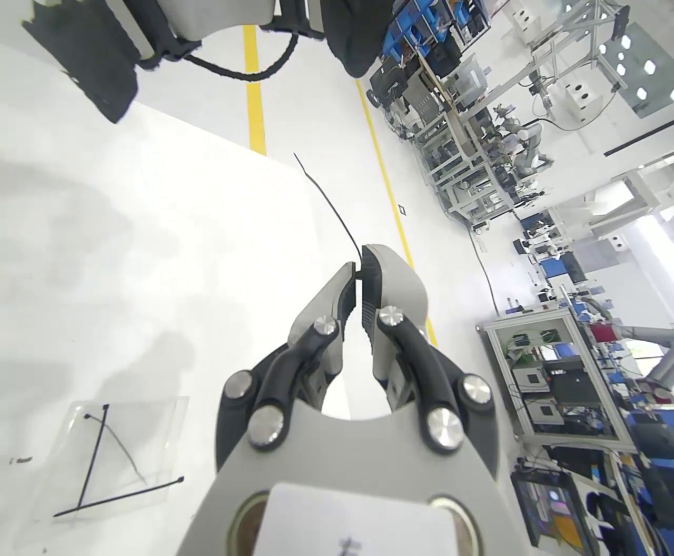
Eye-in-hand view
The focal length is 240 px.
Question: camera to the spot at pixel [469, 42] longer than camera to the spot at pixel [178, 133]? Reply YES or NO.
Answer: YES

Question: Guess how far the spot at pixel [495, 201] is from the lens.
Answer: 4.31 m

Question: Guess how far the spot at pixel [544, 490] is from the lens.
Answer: 2.02 m

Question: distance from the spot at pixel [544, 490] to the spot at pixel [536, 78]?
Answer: 5.02 m

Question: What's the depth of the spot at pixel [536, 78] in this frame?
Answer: 3.47 m

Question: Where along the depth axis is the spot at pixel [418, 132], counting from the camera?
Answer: 3.99 m

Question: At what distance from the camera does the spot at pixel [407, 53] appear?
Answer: 4.43 m

